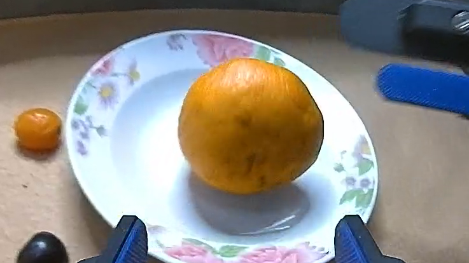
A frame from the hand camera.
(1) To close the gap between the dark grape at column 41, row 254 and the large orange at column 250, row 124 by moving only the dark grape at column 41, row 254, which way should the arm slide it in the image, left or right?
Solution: Right.
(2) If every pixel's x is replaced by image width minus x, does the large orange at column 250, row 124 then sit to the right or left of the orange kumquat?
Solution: Left.
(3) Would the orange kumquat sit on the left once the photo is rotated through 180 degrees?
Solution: No.
